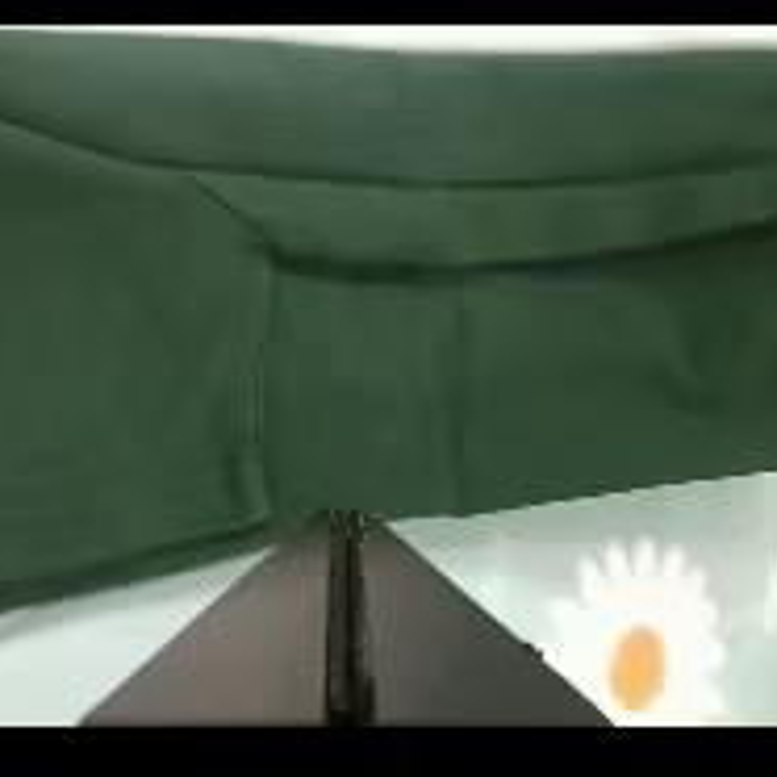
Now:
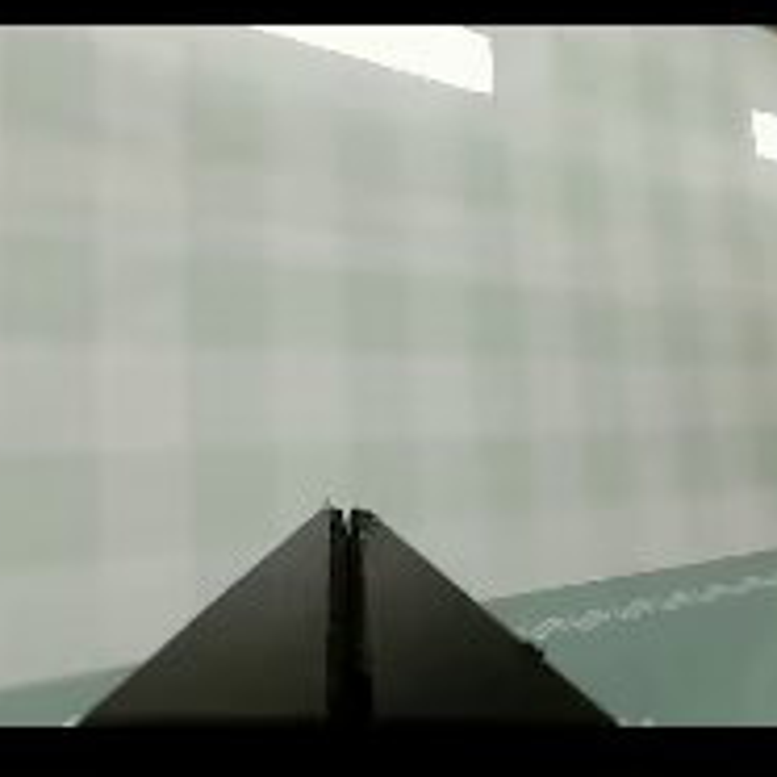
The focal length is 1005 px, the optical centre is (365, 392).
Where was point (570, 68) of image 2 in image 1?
out of view
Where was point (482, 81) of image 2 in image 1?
out of view
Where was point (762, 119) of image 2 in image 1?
out of view
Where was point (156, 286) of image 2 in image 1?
out of view
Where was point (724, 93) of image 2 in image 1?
out of view
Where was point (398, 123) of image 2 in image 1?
out of view
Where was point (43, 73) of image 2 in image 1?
out of view
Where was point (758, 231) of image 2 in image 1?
out of view
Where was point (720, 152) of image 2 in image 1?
out of view
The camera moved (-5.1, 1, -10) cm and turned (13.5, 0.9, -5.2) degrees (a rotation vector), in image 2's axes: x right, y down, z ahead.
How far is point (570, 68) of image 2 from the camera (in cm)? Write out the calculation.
Same point in image 1: out of view, so can't triangulate
Depth: about 57.3 cm
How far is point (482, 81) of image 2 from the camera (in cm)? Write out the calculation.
Same point in image 1: out of view, so can't triangulate
Depth: about 52.8 cm
